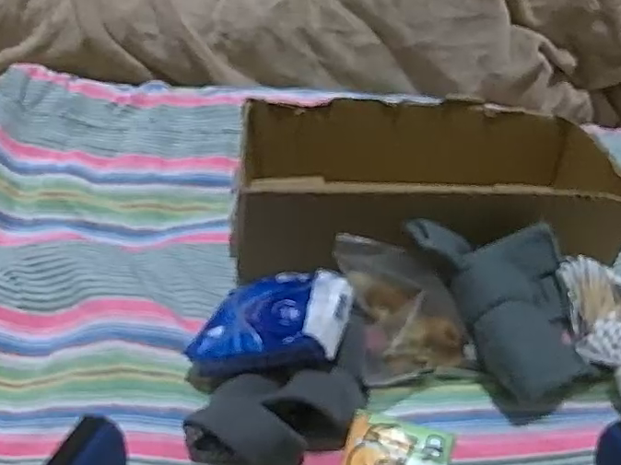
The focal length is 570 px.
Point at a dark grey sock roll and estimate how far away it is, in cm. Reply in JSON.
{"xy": [263, 417], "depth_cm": 23.0}
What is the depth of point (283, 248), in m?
0.320
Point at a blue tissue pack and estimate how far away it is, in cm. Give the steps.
Location: (269, 321)
Edges: (196, 335), (351, 311)
Span in the image = sqrt((351 - 196)**2 + (335 - 311)**2) = 157 px
True span ~ 7.8 cm
Depth = focal length * true span / span in the image = 570 * 7.8 / 157 = 28.3 cm
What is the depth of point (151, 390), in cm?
26.3
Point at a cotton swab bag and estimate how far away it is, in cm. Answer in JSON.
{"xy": [611, 316], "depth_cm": 30.0}
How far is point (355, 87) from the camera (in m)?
0.531
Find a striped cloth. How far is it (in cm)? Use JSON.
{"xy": [39, 261], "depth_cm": 32.0}
